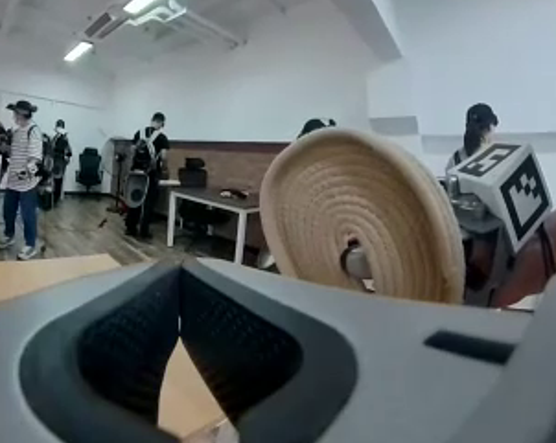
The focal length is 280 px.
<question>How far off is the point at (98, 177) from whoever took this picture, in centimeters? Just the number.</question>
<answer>505.6</answer>
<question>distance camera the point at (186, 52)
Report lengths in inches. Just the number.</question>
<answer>147.3</answer>
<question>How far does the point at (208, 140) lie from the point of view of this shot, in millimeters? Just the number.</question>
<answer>3837</answer>
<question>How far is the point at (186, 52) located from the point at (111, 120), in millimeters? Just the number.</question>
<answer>2686</answer>
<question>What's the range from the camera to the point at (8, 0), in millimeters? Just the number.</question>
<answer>1821</answer>
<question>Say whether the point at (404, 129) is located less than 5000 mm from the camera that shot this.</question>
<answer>yes</answer>
